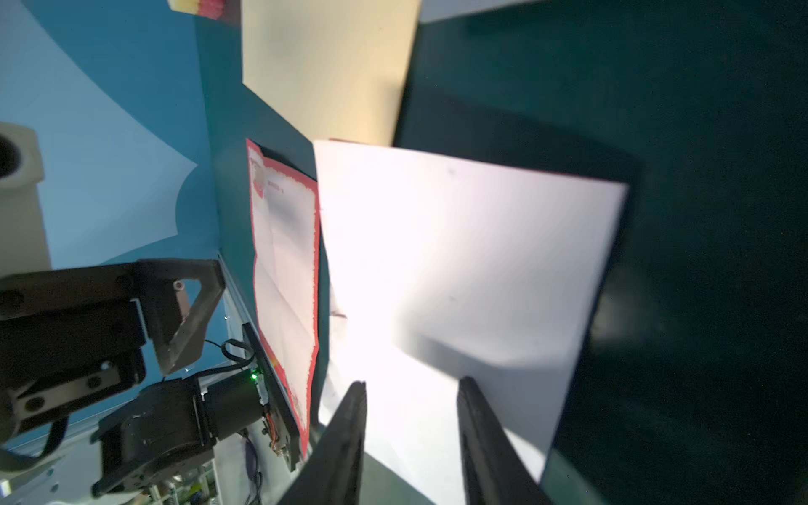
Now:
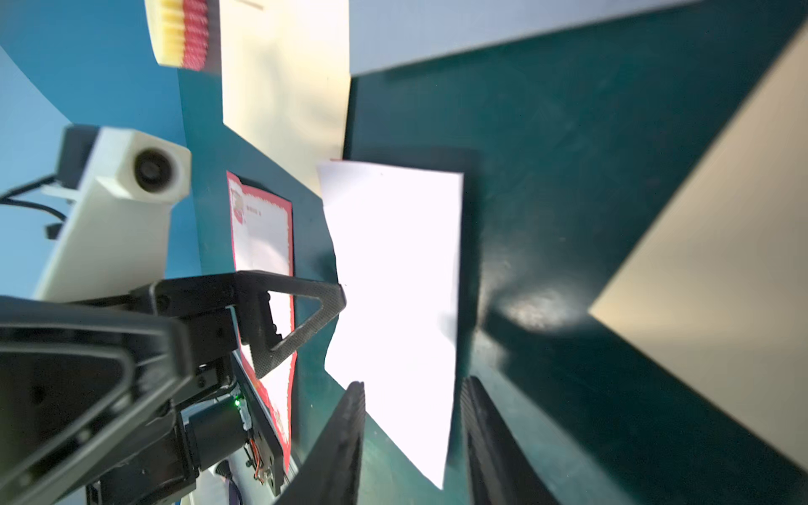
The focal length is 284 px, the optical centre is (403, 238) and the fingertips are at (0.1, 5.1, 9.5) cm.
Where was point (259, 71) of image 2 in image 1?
[283, 19]
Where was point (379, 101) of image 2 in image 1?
[458, 59]
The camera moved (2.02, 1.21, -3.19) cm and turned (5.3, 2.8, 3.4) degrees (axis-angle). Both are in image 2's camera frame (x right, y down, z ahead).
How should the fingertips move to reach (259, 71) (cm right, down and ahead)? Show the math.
In image 1: (283, 19)
Lens distortion: small
Without the rotation = (283, 19) rotated by (-5.3, -2.8, -3.4) degrees = (263, 61)
Disparity in y = 61 - 71 = -10 px
Pixels from centre = 61 - 238 = -177 px
Depth = (focal length * move down - pixels from centre * move ahead) / disparity = (284 * 1.21 - (-177) * (-3.19)) / (-10) = (343.64 - 564.63) / (-10) = -220.99 / (-10) = 22.1 cm
Right of the camera ≈ -11.3 cm
Down from the camera ≈ -12.1 cm
Offset = (right, down, depth) - fingertips = (-11.3, -12.1, 22.1) - (0.1, 5.1, 9.5) = (-11.4, -17.2, 12.6) cm
Is that point where the fingertips would close? no
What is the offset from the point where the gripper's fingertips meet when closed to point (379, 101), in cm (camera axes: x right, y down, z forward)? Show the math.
In image 1: (458, 59)
Lens distortion: small
Without the rotation = (458, 59) rotated by (-5.3, -2.8, -3.4) degrees = (432, 93)
Disparity in x = 432 - 379 = 53 px
Pixels from centre = 432 - 403 = 29 px
Depth = (focal length * move right - pixels from centre * move ahead) / disparity = (284 * 2.02 - 29 * (-3.19)) / 53 = (573.68 - (-92.51)) / 53 = 666.19 / 53 = 12.6 cm
Right of the camera ≈ -1.1 cm
Down from the camera ≈ -5.7 cm
Offset = (right, down, depth) - fingertips = (-1.1, -5.7, 12.6) - (0.1, 5.1, 9.5) = (-1.2, -10.8, 3.1) cm
Is that point where the fingertips would close? no
